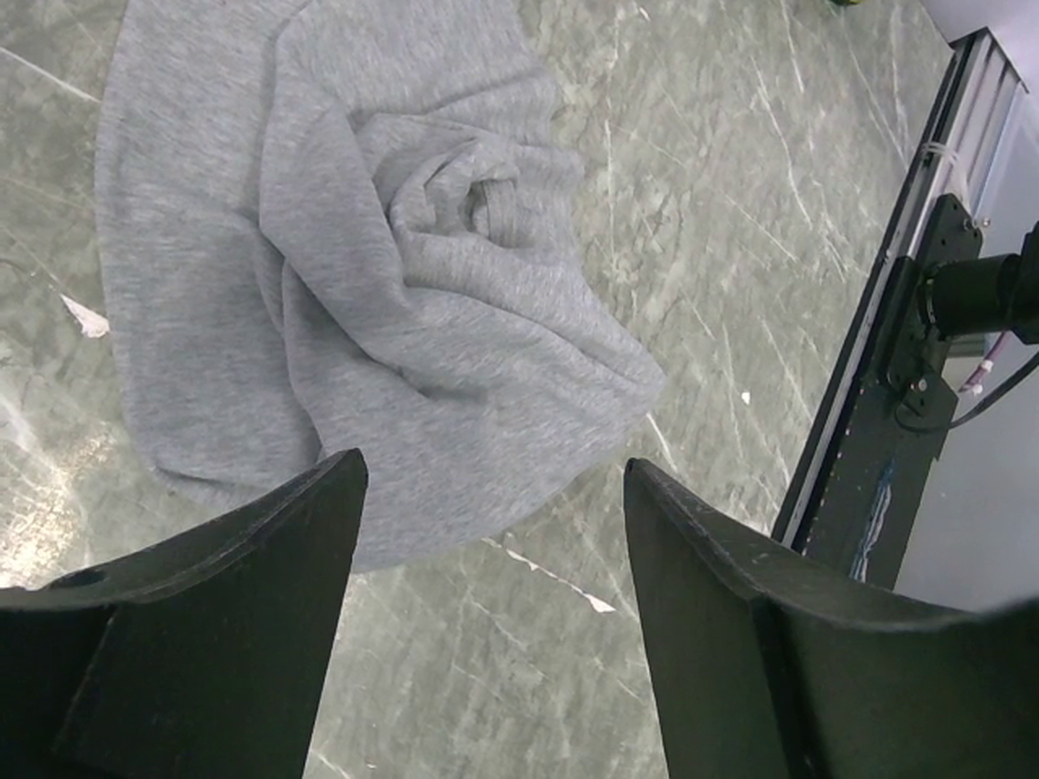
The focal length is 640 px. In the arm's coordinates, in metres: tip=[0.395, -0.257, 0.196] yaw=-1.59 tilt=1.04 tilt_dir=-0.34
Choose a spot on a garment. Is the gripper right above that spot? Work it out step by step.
Garment: pixel (341, 260)
Where the gripper would land: (332, 452)
Gap right in the picture ≈ -0.012 m
Gap up in the picture ≈ 0.077 m
Picture right, in the arm's axes = (cos(yaw), sin(yaw)) = (cos(-1.59), sin(-1.59)) = (-0.019, -1.000)
Picture up, in the arm's axes = (-sin(yaw), cos(yaw)) = (1.000, -0.019)
Move = gap right × picture right + gap up × picture up = -0.012 × (-0.019, -1.000) + 0.077 × (1.000, -0.019) = (0.077, 0.011) m
Goal = tip + move = (0.395, -0.257) + (0.077, 0.011) = (0.472, -0.246) m
Distance to move = √(0.077² + 0.011²) = 0.078 m
Lined up (within 0.02 m)? 0.078 ≥ 0.02, so no
